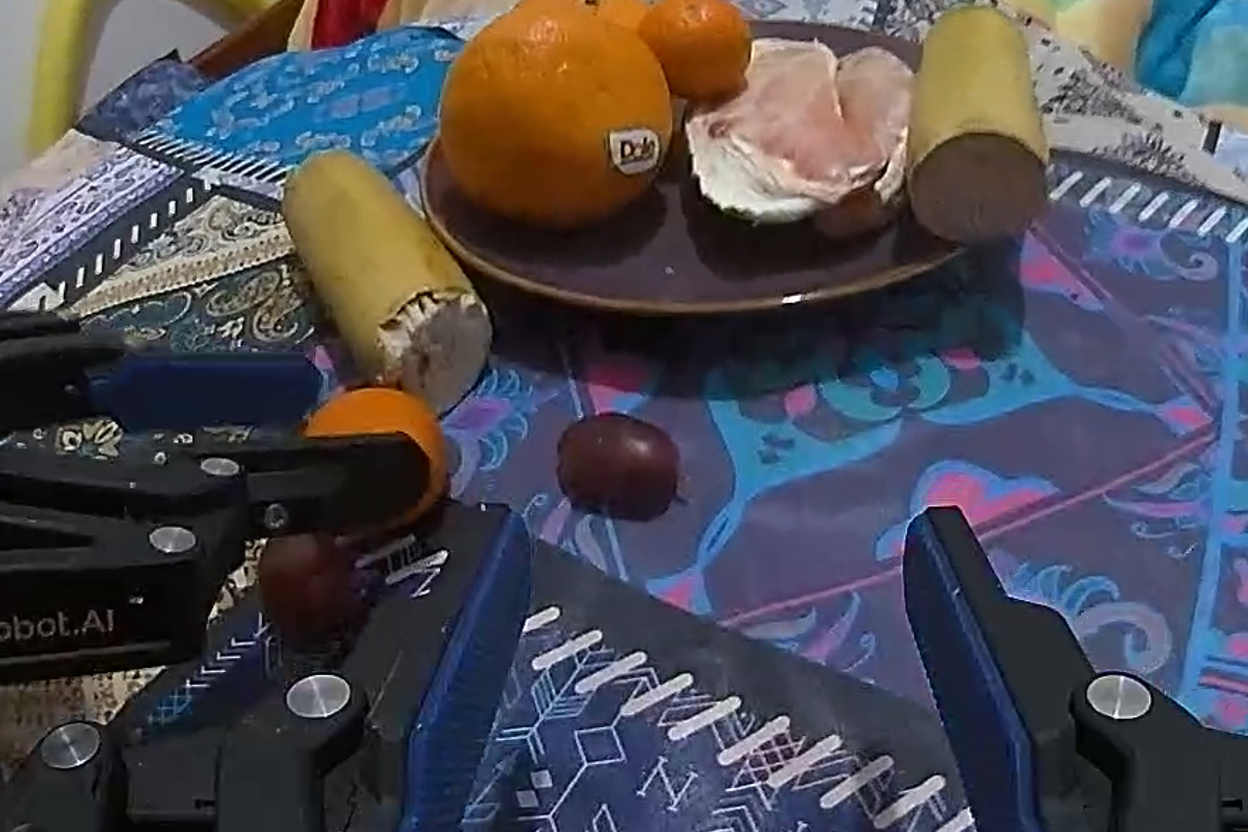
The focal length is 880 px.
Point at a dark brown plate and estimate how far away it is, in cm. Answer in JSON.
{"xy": [668, 256], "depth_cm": 24.7}
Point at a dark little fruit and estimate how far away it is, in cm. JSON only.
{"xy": [613, 461], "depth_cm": 18.4}
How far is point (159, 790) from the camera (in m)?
0.06
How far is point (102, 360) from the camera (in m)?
0.16
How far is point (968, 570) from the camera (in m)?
0.10
